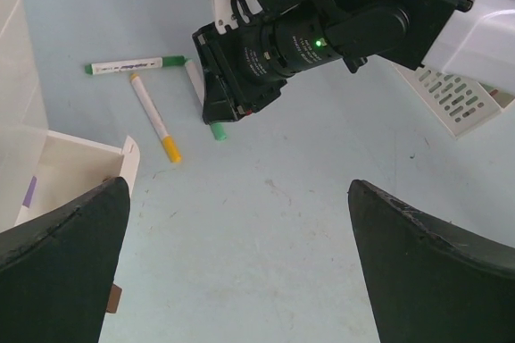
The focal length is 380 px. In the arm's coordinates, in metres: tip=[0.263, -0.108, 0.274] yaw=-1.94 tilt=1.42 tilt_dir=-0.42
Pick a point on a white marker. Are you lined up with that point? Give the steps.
White marker: pixel (168, 144)
Going straight down, the gripper lands at: (155, 292)
Error right in the image ≈ -0.003 m
Error up in the image ≈ 0.158 m
Image right, in the arm's axes = (cos(yaw), sin(yaw)) = (cos(-1.94), sin(-1.94)) = (-0.361, -0.933)
Image up, in the arm's axes = (-sin(yaw), cos(yaw)) = (0.933, -0.361)
Move = error right * image right + error up * image up = -0.003 * (-0.361, -0.933) + 0.158 * (0.933, -0.361) = (0.148, -0.054) m
Goal = tip + move = (0.263, -0.108) + (0.148, -0.054) = (0.411, -0.162) m
Distance to move = sqrt(0.148^2 + (-0.054)^2) = 0.158 m
Lined up (within 0.02 m)? 0.158 >= 0.02, so no
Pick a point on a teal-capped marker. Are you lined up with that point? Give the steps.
Teal-capped marker: pixel (176, 60)
Going straight down, the gripper lands at: (155, 292)
Error right in the image ≈ -0.004 m
Error up in the image ≈ 0.283 m
Image right, in the arm's axes = (cos(yaw), sin(yaw)) = (cos(-1.94), sin(-1.94)) = (-0.361, -0.933)
Image up, in the arm's axes = (-sin(yaw), cos(yaw)) = (0.933, -0.361)
Move = error right * image right + error up * image up = -0.004 * (-0.361, -0.933) + 0.283 * (0.933, -0.361) = (0.265, -0.098) m
Goal = tip + move = (0.263, -0.108) + (0.265, -0.098) = (0.528, -0.206) m
Distance to move = sqrt(0.265^2 + (-0.098)^2) = 0.283 m
Lined up (within 0.02 m)? 0.283 >= 0.02, so no
